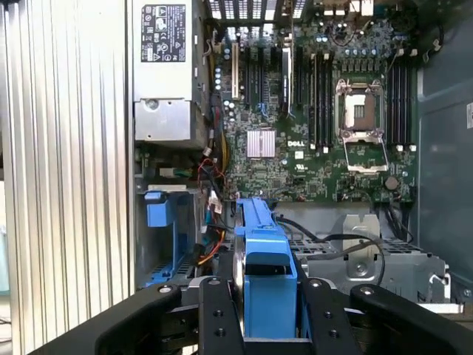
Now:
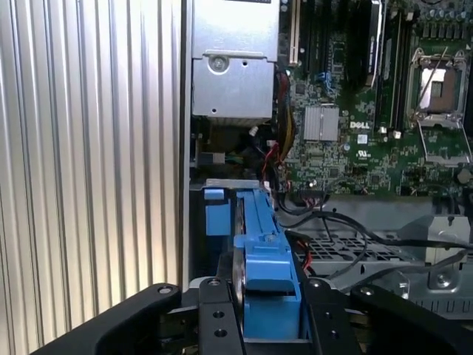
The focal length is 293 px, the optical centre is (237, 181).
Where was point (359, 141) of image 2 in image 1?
[296, 157]
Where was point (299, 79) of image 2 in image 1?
[243, 109]
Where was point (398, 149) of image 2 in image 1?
[331, 162]
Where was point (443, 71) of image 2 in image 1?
[363, 96]
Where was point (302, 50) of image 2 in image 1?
[242, 87]
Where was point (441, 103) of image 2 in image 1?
[364, 122]
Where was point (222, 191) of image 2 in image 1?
[159, 193]
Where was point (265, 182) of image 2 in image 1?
[212, 191]
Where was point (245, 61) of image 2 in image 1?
[170, 101]
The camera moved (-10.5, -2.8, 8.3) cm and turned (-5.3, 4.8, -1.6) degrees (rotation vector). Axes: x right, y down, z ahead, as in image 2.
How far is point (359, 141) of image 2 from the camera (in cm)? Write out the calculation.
Same point in image 1: (296, 157)
Lens distortion: small
Without the rotation = (296, 157) rotated by (5.3, -4.8, 1.6) degrees = (272, 131)
Parallax in x = 272 - 359 = -87 px
Pixels from centre = 272 - 237 = 35 px
Depth = (focal length * move right - pixels from centre * move ahead) / parallax = (293 * (-10.5) - 35 * 8.3) / (-87) = (-3076.5 - 290.5) / (-87) = -3367 / (-87) = 38.7 cm
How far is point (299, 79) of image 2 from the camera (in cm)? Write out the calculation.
Same point in image 1: (243, 109)
Lens distortion: small
Without the rotation = (243, 109) rotated by (5.3, -4.8, 1.6) degrees = (221, 79)
Parallax in x = 221 - 299 = -78 px
Pixels from centre = 221 - 237 = -16 px
Depth = (focal length * move right - pixels from centre * move ahead) / parallax = (293 * (-10.5) - (-16) * 8.3) / (-78) = (-3076.5 - (-132.8)) / (-78) = -2943.7 / (-78) = 37.7 cm
